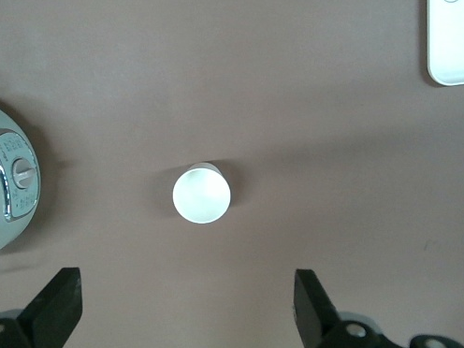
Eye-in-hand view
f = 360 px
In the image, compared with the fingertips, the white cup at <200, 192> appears higher.
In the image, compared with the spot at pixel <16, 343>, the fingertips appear higher.
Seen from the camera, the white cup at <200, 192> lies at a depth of 48.5 centimetres.
